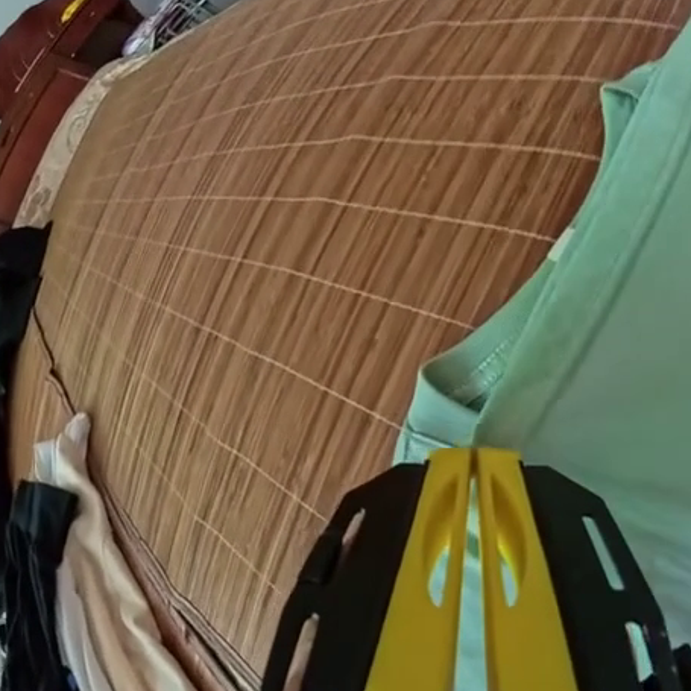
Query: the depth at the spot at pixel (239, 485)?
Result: 15.3 inches
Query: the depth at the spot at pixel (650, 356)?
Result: 7.6 inches
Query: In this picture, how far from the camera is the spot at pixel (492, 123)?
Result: 12.8 inches
